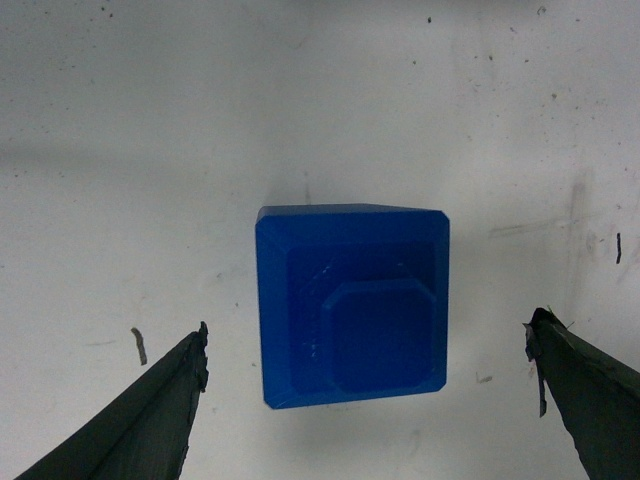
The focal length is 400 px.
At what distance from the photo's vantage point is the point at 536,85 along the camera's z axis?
0.172 meters

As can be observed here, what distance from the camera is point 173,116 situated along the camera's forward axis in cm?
14.7

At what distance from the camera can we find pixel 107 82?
0.460 ft

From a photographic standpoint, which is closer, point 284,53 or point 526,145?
point 284,53

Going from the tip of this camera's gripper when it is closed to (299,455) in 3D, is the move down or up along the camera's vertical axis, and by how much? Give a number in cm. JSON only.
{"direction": "down", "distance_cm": 6.9}

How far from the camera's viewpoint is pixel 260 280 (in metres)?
0.093

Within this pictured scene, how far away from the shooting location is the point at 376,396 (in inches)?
3.69

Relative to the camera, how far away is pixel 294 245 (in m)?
0.090

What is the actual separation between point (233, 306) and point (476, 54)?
145 millimetres

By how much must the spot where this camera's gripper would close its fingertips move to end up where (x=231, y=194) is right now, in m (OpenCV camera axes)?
(-0.042, -0.042, 0.054)

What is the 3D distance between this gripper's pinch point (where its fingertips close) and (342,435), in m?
0.096

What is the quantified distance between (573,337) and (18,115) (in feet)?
0.595

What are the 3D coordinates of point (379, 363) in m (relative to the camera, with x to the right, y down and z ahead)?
(0.014, 0.027, 0.091)

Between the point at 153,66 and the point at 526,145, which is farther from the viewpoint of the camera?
the point at 526,145

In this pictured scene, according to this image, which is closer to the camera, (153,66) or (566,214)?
(153,66)

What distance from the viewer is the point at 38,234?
0.464 feet

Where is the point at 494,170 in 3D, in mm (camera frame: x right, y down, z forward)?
(76, -32, 172)

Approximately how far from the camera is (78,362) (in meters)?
0.149

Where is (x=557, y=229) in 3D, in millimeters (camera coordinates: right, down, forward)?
(108, -7, 181)

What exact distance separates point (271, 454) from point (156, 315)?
77mm

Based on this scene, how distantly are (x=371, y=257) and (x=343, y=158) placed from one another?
7.9cm

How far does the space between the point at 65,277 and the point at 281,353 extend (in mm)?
101

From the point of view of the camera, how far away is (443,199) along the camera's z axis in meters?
0.169

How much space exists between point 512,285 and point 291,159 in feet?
0.374

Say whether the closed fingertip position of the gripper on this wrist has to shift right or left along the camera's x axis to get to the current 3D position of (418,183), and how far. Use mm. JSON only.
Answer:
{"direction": "right", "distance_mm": 33}
